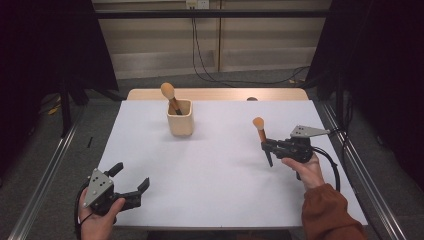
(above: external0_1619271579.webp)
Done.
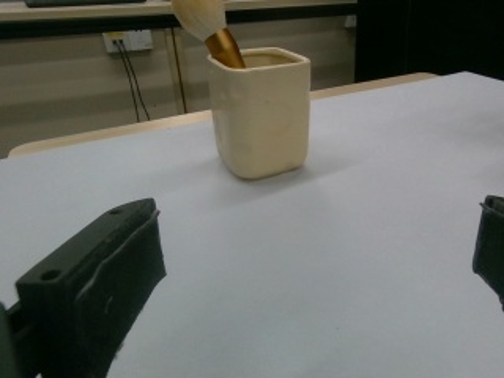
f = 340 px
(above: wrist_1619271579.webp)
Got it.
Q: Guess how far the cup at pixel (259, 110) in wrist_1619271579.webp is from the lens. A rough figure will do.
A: 0.30 metres.
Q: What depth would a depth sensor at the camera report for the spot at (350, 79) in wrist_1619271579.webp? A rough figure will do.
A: 1.96 metres.
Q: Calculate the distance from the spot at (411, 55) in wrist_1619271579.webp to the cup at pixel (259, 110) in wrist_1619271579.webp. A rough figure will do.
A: 1.41 metres.
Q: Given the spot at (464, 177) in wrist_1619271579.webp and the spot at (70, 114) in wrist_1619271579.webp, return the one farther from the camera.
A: The spot at (70, 114) in wrist_1619271579.webp.
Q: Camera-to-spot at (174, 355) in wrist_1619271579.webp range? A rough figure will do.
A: 0.19 metres.
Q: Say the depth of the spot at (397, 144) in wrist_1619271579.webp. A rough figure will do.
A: 0.40 metres.
